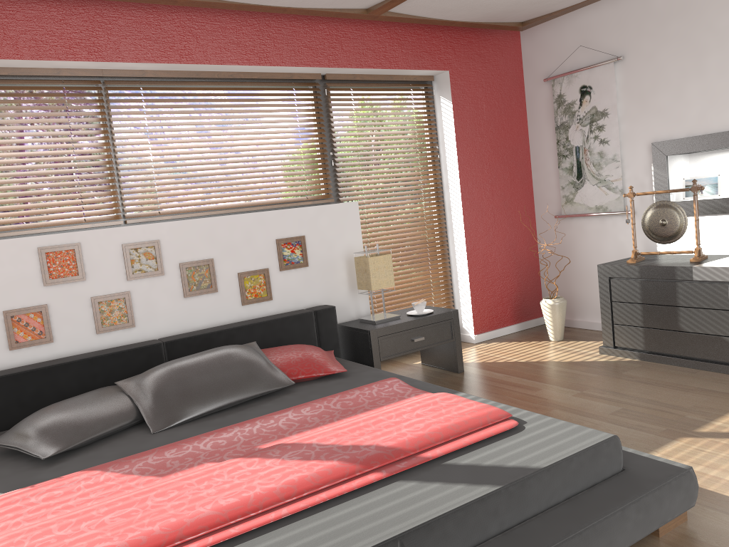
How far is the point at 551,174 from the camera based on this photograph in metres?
5.10

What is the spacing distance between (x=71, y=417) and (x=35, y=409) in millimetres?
562

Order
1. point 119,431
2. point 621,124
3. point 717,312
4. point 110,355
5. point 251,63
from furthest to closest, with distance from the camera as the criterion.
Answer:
point 621,124, point 251,63, point 717,312, point 110,355, point 119,431

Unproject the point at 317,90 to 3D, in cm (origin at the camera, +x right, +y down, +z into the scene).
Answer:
(-32, -126, 436)

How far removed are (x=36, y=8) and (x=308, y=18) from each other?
1603mm

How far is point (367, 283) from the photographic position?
3993mm

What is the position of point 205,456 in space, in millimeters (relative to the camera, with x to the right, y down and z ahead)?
(-573, 658, 2274)

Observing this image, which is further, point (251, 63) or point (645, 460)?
point (251, 63)

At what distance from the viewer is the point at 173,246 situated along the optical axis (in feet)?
11.7

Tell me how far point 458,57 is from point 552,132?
96 centimetres

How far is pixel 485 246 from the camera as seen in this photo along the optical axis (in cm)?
501

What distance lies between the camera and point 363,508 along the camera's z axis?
1.80m

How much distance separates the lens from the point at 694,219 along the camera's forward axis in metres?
3.87

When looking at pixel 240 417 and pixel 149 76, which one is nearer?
pixel 240 417

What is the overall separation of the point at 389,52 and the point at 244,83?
108cm

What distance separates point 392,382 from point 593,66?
3.05 metres

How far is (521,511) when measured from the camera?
73.6 inches

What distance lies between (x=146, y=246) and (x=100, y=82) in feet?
3.28

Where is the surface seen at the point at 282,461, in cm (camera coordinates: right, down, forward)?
(-27, 62, 208)

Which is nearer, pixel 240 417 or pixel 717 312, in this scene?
pixel 240 417

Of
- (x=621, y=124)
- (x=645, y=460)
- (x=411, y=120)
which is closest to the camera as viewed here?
(x=645, y=460)

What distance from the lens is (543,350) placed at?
451 centimetres

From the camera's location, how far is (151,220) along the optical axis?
3765 mm
